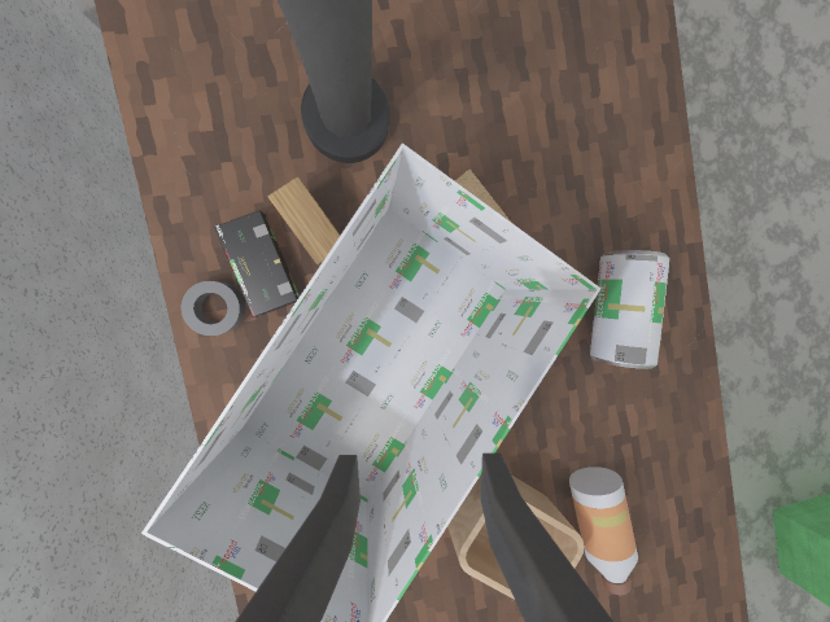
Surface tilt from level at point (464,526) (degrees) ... 89°
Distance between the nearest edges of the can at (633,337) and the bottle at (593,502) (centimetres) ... 13 centimeters
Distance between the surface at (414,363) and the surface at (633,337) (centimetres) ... 23 centimeters
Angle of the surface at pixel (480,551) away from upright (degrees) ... 0°
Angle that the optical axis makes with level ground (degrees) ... 82°
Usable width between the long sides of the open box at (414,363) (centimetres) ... 16 centimeters
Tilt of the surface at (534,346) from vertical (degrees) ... 0°
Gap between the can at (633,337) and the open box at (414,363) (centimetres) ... 10 centimeters
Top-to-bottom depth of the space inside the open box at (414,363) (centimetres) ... 17 centimeters
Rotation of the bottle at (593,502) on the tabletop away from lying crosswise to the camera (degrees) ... 76°
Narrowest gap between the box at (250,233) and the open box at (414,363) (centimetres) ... 2 centimeters
